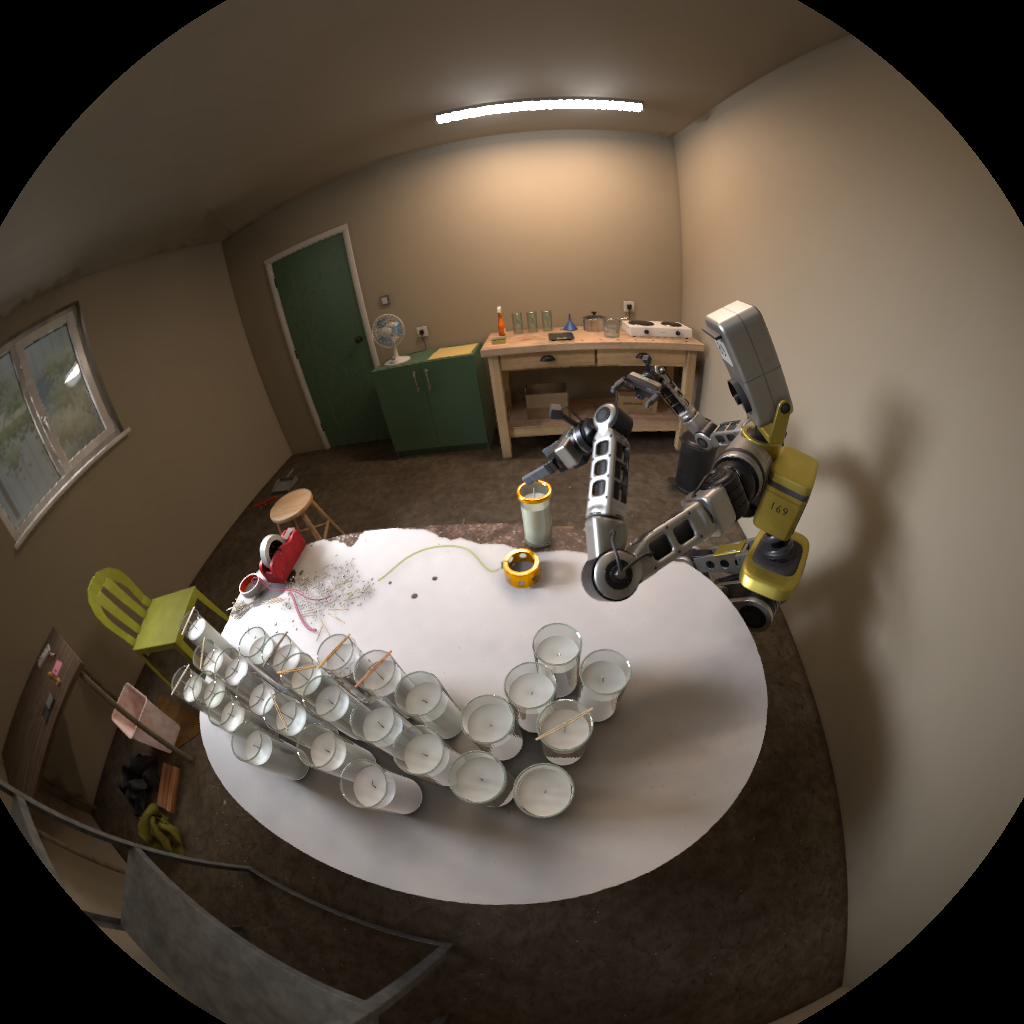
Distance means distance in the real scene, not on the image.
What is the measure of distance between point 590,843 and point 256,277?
4.018 metres

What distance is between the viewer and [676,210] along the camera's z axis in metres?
1.738

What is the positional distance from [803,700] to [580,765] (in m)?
1.280

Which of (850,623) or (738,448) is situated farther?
(850,623)

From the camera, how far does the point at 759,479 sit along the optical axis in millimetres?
609

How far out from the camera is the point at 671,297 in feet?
7.256

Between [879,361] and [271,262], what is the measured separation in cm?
398.0

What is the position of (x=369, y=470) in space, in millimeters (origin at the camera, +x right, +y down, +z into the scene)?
(-1207, -352, 2815)

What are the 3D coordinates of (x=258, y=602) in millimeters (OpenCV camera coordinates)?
(-771, 275, 859)

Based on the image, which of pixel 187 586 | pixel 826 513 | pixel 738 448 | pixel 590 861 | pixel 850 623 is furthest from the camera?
pixel 187 586

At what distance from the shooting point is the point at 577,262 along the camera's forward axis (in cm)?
213.0

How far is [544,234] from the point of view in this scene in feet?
6.583

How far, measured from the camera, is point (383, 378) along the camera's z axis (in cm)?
240.7

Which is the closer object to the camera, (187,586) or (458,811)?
(458,811)

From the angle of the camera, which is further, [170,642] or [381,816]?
[170,642]

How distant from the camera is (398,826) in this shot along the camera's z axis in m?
0.423

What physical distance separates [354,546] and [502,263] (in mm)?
2310

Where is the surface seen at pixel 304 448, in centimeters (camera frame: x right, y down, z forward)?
(-224.7, -68.8, 333.4)

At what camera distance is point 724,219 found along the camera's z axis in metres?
1.270

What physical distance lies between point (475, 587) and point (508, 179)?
270.1 cm

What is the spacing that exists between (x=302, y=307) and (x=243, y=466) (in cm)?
155.8

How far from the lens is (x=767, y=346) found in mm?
503

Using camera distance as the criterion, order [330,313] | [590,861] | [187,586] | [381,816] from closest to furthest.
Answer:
[590,861], [381,816], [187,586], [330,313]
